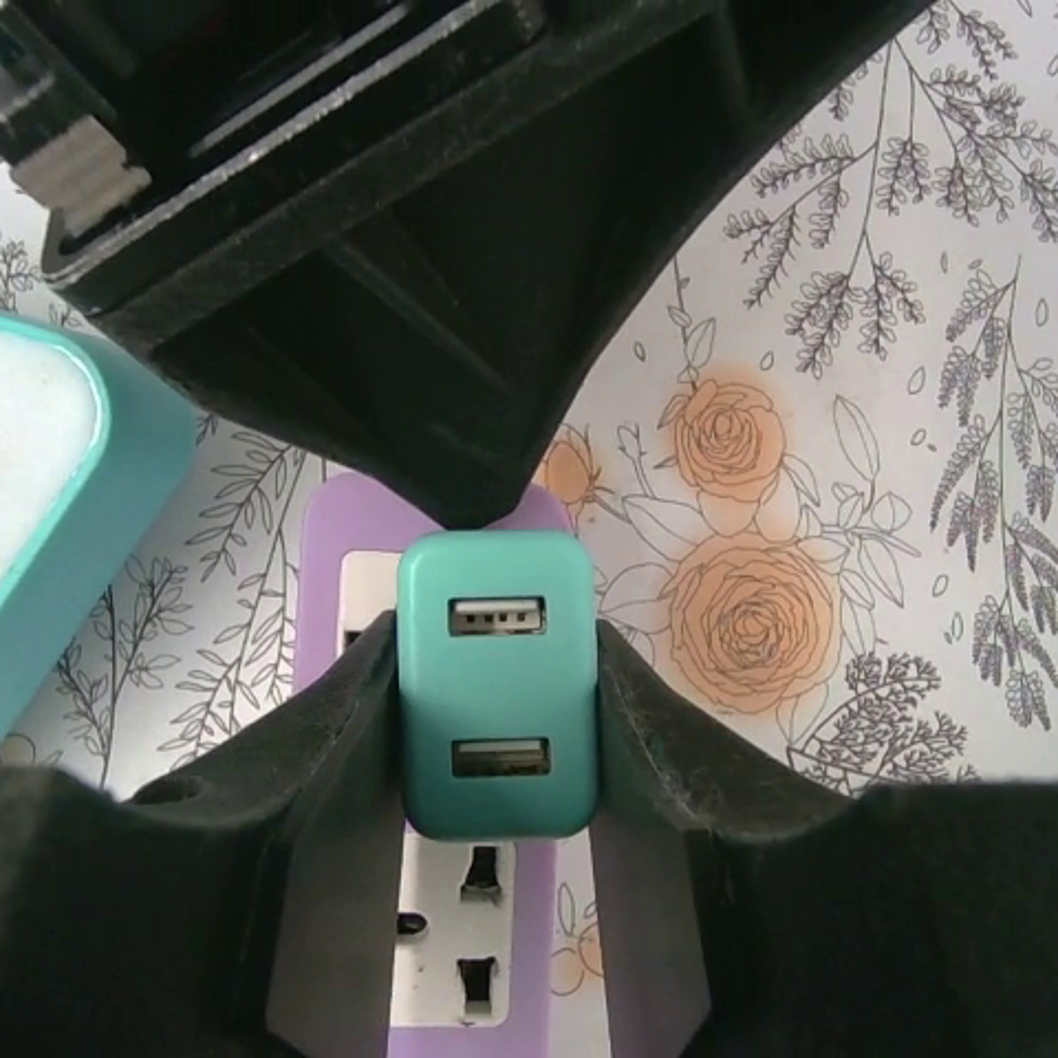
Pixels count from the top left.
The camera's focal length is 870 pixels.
Does the teal USB plug fit in 1.2 cm of space side to side?
A: No
B: Yes
=> A
how far between the teal USB plug at [497, 638] and the purple strip at [355, 516]
A: 11 cm
B: 23 cm
C: 47 cm
D: 5 cm
=> D
Which object, the teal USB plug or the purple strip, has more distance to the camera?
A: the purple strip
B: the teal USB plug
=> A
Guess the length of the teal USB plug.
A: 2 cm
B: 9 cm
C: 1 cm
D: 4 cm
=> D
